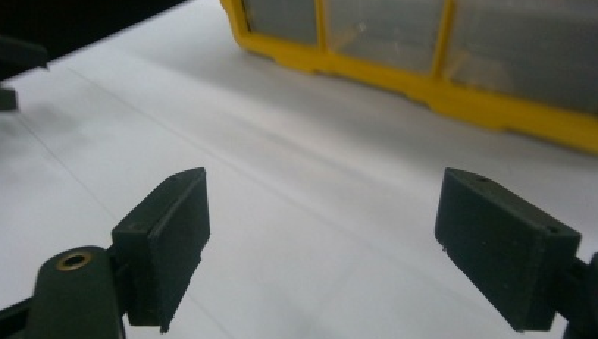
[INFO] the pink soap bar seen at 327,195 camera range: pink soap bar not visible
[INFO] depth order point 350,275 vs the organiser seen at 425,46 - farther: the organiser seen at 425,46
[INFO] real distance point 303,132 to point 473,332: 0.194 m
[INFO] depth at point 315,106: 0.320 m
